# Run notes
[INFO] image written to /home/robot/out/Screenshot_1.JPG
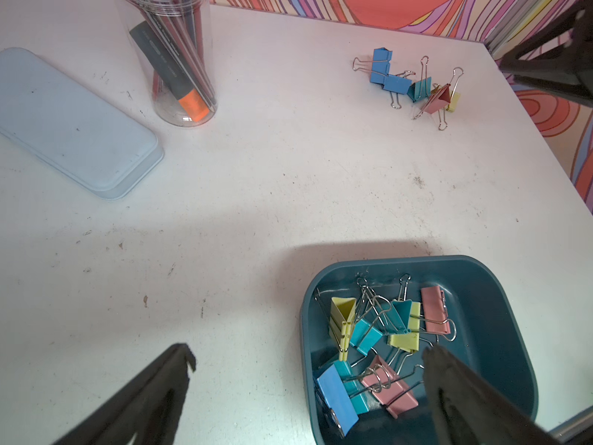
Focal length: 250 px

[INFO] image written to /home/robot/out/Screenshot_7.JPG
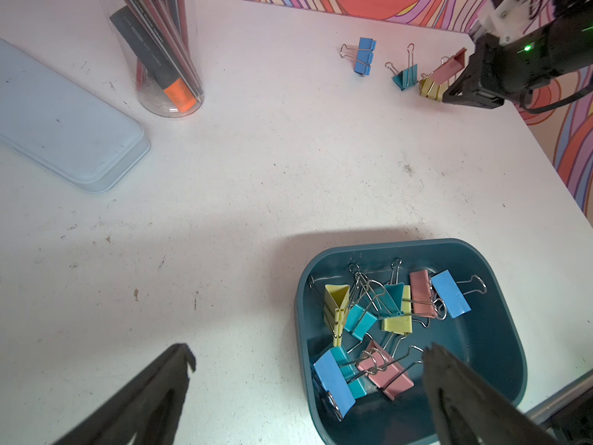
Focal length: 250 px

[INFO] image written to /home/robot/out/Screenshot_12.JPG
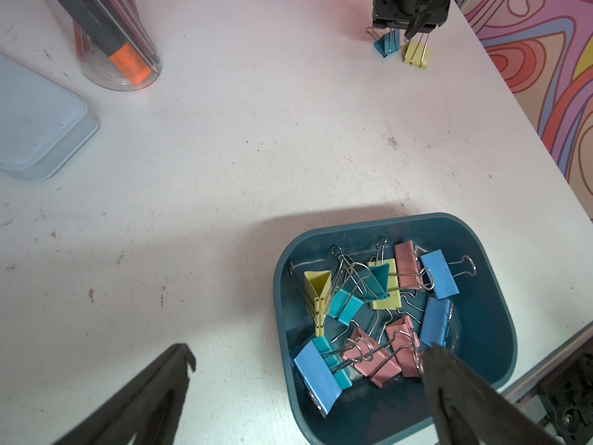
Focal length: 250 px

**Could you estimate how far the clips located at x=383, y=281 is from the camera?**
24.8 centimetres

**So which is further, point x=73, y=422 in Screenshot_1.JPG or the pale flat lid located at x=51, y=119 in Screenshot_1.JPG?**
The pale flat lid located at x=51, y=119 in Screenshot_1.JPG

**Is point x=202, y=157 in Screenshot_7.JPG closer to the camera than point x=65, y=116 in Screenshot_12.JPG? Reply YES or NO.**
NO

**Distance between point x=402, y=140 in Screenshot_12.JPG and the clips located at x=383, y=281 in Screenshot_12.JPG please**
24.4 centimetres

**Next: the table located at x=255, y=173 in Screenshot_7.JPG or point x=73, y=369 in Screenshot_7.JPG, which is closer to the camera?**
Point x=73, y=369 in Screenshot_7.JPG

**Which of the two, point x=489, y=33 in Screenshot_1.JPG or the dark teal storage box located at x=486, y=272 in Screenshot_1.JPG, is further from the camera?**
Point x=489, y=33 in Screenshot_1.JPG

